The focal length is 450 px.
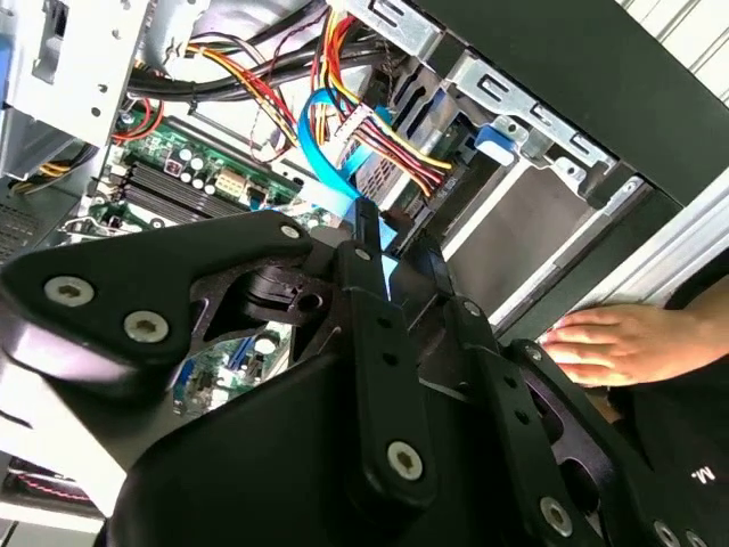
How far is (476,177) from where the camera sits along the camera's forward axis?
20.1 cm

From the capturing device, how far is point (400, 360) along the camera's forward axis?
85mm

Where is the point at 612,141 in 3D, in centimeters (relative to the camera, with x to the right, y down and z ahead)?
(9.7, -5.0, 17.4)

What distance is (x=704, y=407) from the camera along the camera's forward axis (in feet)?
1.627

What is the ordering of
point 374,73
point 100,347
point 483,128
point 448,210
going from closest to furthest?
point 100,347 → point 483,128 → point 448,210 → point 374,73

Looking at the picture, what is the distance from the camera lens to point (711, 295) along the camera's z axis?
440 millimetres

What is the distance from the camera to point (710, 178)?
18.5cm

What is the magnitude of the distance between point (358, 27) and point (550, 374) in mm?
203

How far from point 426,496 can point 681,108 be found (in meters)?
0.179

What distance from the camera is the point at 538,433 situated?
0.084 meters

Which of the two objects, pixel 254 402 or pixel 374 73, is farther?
pixel 374 73

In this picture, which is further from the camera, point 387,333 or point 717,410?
point 717,410

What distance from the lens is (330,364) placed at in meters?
0.086

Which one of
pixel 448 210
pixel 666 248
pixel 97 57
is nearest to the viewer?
pixel 97 57

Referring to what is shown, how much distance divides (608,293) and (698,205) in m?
0.111

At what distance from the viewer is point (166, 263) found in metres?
0.081

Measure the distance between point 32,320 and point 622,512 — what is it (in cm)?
10.4

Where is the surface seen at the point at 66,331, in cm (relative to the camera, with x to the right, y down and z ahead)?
(-4.0, 0.8, 6.1)

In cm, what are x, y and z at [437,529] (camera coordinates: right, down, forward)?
(1.1, 3.8, 6.5)

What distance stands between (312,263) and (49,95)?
125mm

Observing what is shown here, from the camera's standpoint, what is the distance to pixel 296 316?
4.49 inches

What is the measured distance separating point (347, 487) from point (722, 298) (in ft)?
1.670

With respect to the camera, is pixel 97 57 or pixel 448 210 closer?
pixel 97 57
